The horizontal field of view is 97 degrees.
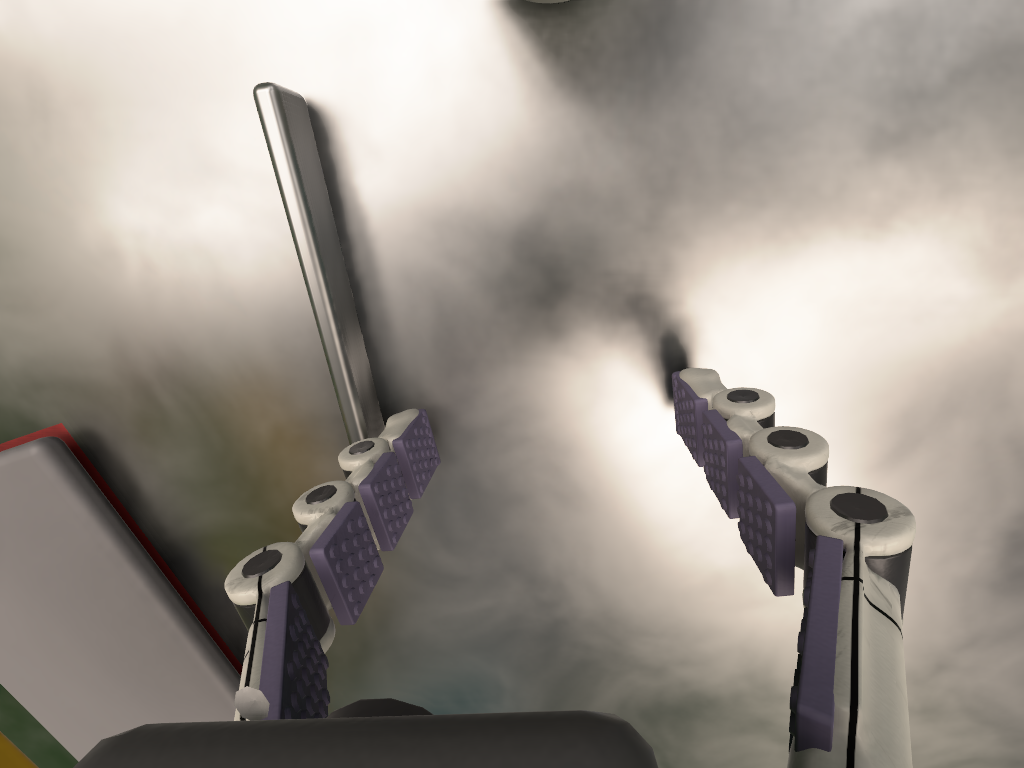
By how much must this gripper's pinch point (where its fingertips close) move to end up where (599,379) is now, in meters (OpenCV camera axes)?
(0.019, -0.019, 0.014)

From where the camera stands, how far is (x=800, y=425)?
162mm

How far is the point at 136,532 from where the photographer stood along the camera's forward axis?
0.212 meters

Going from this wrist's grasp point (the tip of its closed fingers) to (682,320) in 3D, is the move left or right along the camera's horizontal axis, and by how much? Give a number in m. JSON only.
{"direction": "right", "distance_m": 0.045}

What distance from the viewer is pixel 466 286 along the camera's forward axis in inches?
6.09

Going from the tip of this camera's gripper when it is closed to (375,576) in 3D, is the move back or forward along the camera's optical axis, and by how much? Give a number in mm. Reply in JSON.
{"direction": "back", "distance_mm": 34}

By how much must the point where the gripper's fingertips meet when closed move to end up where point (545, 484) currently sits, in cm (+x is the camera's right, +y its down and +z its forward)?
(0.2, 2.3, 3.2)

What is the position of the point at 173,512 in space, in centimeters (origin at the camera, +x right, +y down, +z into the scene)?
(-15.1, 5.7, 20.5)

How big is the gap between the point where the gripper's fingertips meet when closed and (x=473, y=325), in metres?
0.046

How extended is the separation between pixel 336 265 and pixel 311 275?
10mm

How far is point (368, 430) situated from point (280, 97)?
102mm

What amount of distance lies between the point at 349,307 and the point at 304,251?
0.076ft

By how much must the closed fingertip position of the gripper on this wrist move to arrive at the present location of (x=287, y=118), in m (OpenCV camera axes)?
(-0.074, -0.090, -0.021)

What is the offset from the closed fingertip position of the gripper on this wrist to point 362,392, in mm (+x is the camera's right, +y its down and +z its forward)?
(-64, -14, 11)

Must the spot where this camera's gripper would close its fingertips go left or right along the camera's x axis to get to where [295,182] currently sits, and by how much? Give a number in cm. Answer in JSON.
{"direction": "left", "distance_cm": 7.3}

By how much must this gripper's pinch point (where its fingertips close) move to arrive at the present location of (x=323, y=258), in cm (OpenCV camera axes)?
(-6.9, -5.5, -0.8)

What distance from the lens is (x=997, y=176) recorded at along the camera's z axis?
12.9 cm

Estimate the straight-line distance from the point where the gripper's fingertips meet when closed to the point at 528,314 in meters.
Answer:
0.042

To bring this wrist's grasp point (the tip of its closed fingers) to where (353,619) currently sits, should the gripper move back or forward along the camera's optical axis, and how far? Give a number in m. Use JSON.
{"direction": "back", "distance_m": 0.044}

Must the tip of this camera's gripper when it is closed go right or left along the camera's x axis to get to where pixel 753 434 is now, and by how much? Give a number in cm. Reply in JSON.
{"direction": "right", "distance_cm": 4.4}
